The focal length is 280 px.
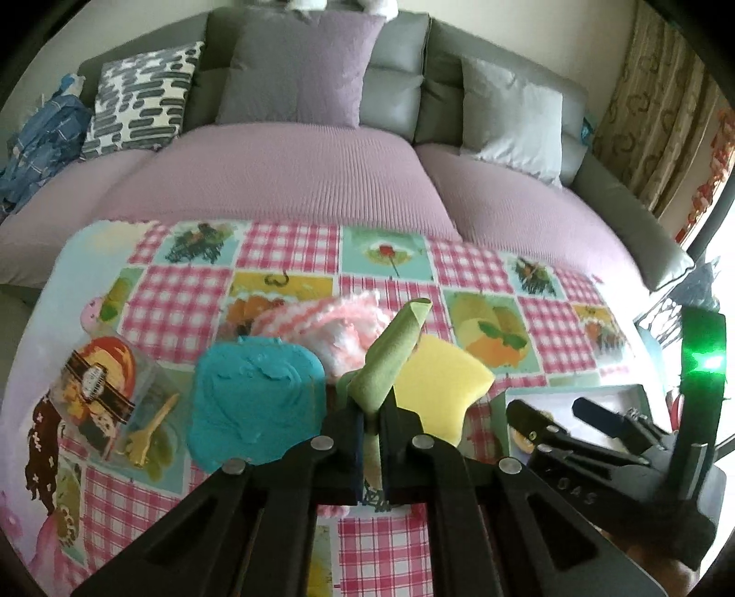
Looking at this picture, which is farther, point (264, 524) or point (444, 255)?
point (444, 255)

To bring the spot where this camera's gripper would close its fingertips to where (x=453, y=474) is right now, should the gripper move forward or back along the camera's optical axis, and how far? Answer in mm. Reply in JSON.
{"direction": "back", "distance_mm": 72}

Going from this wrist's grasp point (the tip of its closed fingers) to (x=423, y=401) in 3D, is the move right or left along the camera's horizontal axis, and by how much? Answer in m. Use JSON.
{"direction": "right", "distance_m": 0.040}

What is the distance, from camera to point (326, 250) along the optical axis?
34.0cm

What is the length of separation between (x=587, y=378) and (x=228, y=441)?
0.41 m

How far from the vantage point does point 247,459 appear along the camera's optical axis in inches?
4.81

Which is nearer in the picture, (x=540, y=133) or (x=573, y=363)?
(x=573, y=363)

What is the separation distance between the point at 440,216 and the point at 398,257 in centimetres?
18.6

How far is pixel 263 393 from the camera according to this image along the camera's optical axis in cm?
14.3

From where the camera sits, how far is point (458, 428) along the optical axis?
0.18m

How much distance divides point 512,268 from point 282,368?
1.249 feet

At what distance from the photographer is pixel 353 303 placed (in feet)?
0.74

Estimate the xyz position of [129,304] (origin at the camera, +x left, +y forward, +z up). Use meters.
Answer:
(0.274, 0.242, 0.014)

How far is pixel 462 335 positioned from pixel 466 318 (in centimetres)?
2.7

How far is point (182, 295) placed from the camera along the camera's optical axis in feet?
0.87

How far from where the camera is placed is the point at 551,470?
9.5cm

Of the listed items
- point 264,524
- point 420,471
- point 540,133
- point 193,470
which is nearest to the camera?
point 264,524

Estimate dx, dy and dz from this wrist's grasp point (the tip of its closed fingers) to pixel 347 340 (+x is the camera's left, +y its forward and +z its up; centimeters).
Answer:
(1.3, 7.0, 1.8)

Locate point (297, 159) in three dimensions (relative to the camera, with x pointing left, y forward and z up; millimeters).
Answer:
(136, 487, 311)

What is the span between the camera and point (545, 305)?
1.186ft

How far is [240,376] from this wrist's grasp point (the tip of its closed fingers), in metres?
0.07

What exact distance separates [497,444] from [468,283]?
0.678ft

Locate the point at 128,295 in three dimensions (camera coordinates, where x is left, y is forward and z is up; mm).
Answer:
(283, 248, 24)

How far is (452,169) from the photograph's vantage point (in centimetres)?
64.1

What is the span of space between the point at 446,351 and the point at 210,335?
22.2cm

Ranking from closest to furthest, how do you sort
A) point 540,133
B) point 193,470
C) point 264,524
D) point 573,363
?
point 264,524
point 193,470
point 573,363
point 540,133

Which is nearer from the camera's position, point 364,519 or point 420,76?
point 364,519
